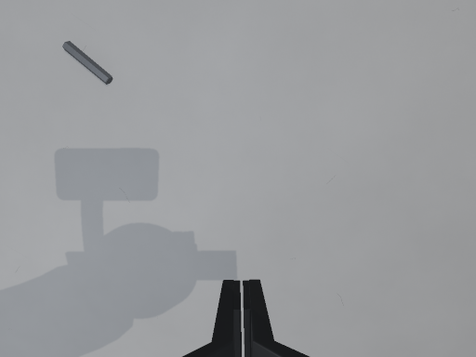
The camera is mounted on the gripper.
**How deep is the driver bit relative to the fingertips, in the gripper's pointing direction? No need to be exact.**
Depth-wise, along the approach, the driver bit lies in front of the fingers by 4 inches.

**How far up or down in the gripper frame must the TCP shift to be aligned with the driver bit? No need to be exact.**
On the wrist cam picture, the driver bit is away from where the fingers aim, vertically, by 4 inches up.

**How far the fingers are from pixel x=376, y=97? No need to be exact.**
The gap from the gripper tips to pixel x=376, y=97 is around 6 inches.

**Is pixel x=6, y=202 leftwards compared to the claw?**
yes

